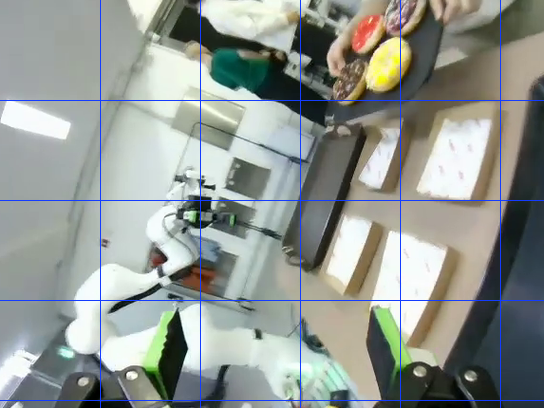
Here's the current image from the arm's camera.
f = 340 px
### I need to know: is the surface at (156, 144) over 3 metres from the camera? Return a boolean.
True

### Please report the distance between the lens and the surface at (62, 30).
2.00 metres

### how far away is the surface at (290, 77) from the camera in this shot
2.79 metres

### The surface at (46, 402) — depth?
2.43 metres

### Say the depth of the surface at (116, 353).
0.70 metres

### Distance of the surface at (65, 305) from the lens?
3.72 metres

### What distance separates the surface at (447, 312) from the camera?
0.37 metres

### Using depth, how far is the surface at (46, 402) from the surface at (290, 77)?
3.82 metres

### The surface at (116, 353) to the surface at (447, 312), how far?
0.70 metres

